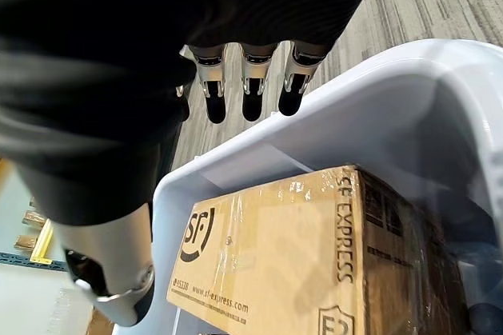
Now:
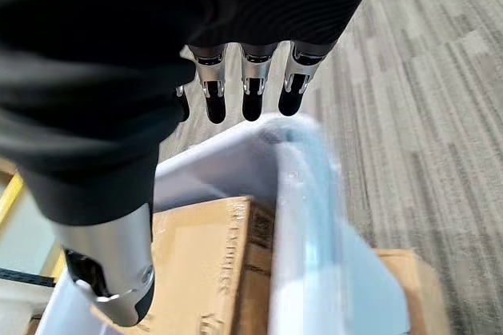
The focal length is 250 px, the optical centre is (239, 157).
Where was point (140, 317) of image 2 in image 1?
on the gripper
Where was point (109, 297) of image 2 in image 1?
on the gripper
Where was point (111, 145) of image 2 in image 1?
on the gripper
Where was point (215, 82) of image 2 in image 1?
on the gripper
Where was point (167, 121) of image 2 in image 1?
on the gripper
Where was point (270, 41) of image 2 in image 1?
on the gripper
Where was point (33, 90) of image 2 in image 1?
on the gripper
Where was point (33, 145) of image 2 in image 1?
on the gripper
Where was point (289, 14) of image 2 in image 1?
on the gripper
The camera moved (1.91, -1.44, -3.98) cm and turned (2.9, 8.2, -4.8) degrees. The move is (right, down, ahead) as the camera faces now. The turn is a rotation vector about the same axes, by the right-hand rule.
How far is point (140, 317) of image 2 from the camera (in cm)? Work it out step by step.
In image 1: it moves with the camera, so can't triangulate
Depth by eye: about 8.2 cm
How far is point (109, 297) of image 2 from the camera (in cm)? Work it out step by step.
In image 1: it moves with the camera, so can't triangulate
Depth by eye: about 7.1 cm
